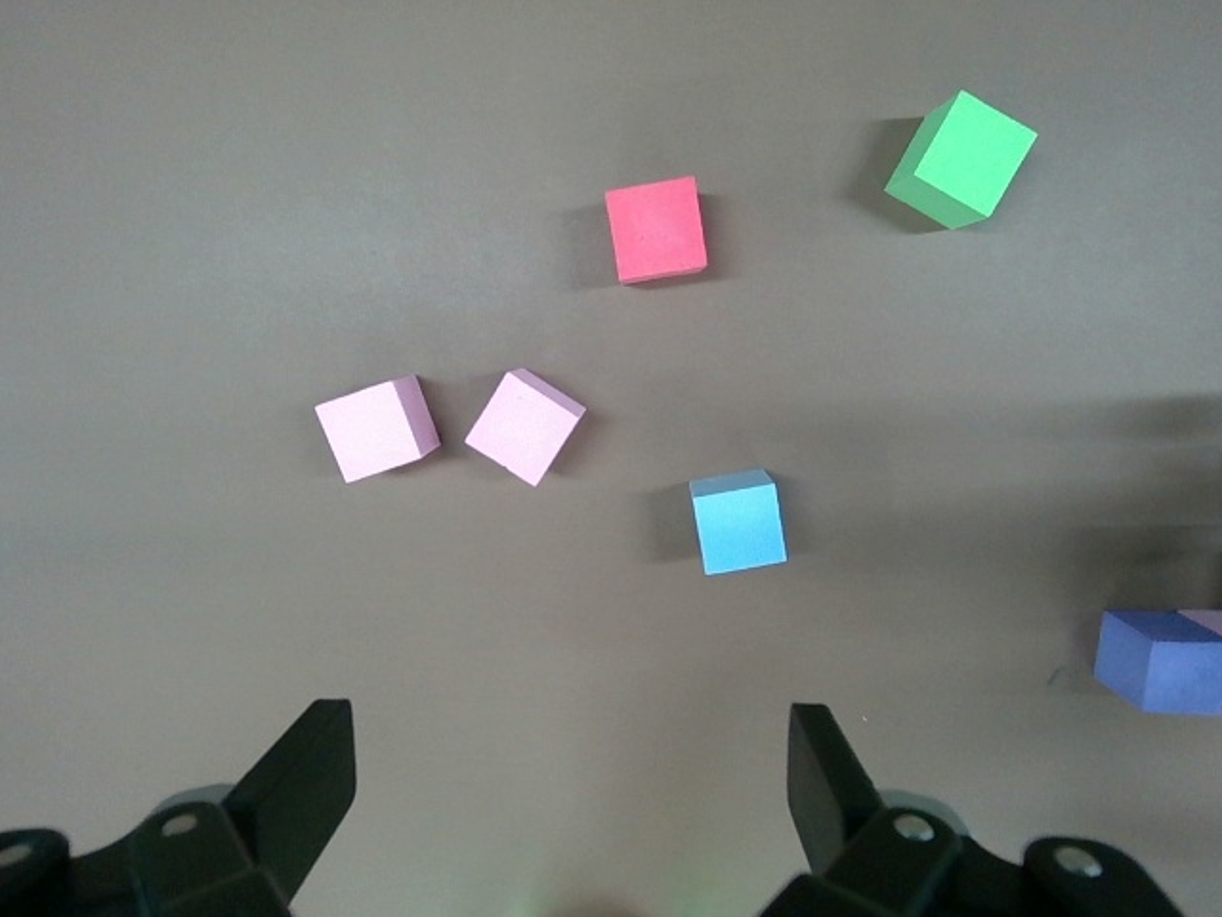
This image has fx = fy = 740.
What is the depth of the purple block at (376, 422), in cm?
52.3
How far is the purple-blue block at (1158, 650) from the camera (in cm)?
59.1
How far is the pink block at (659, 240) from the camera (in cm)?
49.3
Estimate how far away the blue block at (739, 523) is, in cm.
55.7
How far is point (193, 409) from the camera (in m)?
0.59
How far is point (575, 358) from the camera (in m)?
0.58
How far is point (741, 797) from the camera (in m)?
0.65
